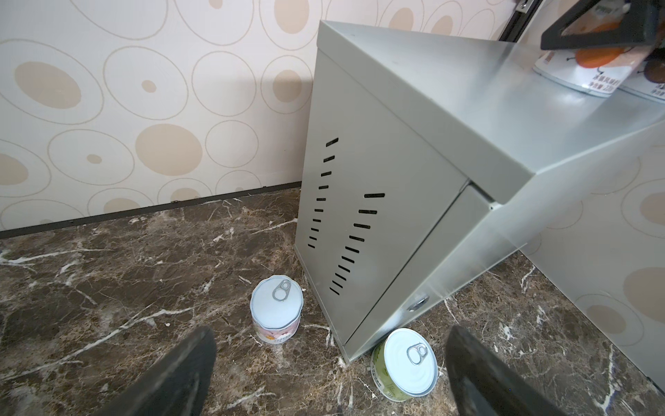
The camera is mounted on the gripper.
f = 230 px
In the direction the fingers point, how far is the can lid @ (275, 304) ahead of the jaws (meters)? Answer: 0.177
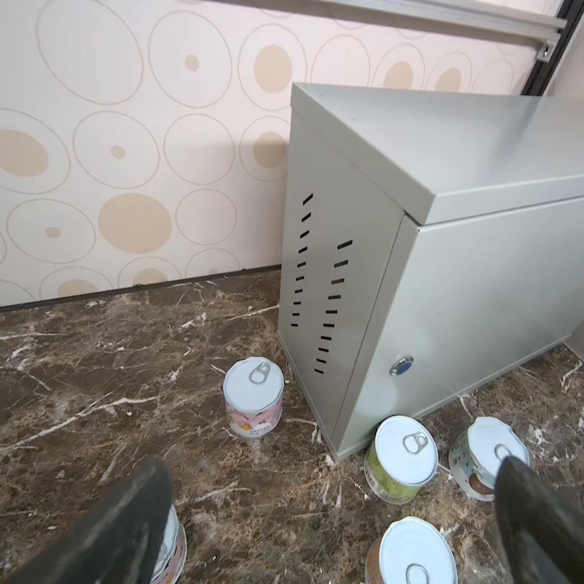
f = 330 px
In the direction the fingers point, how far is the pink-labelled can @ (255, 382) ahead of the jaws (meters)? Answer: 0.260
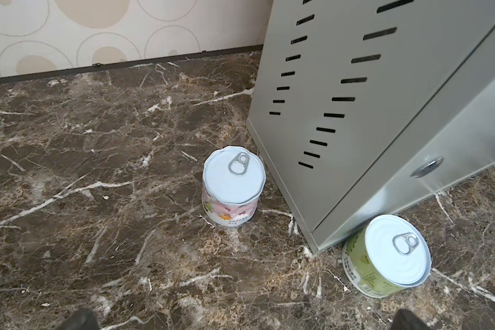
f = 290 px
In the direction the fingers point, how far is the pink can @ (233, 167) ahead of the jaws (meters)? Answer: 0.247
